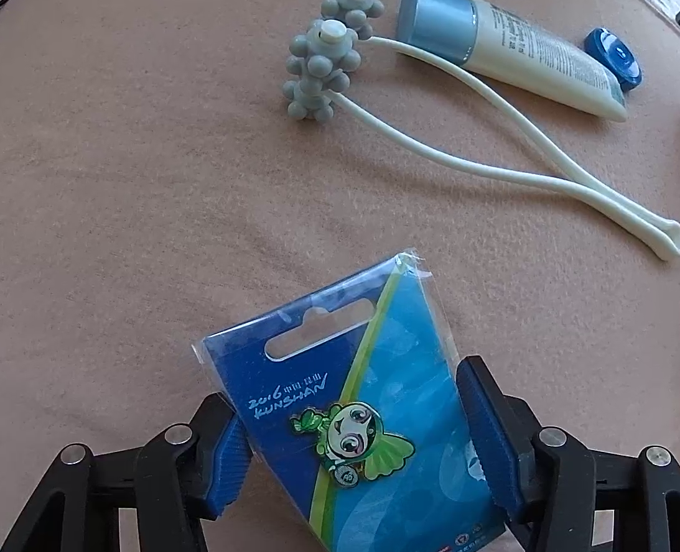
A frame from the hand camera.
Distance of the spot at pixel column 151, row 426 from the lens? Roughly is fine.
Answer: approx. 5 in
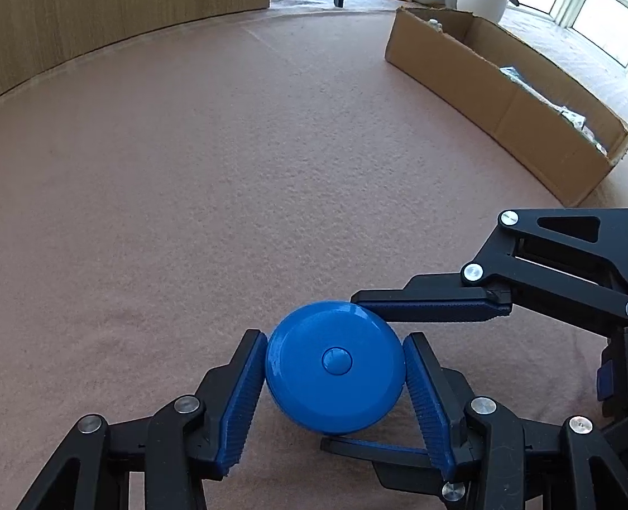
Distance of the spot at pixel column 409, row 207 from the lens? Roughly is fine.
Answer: approx. 8 in
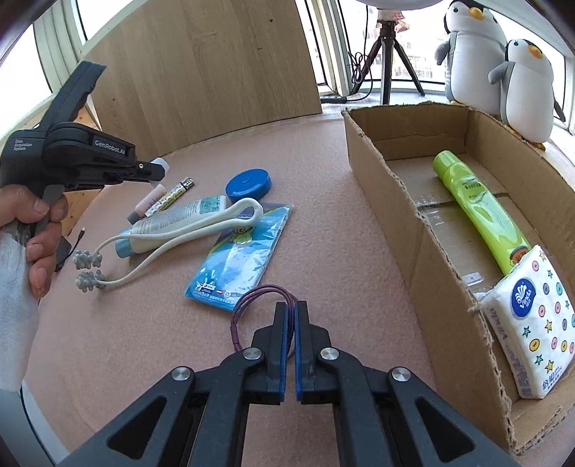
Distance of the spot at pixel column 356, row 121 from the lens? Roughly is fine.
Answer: approx. 8 in
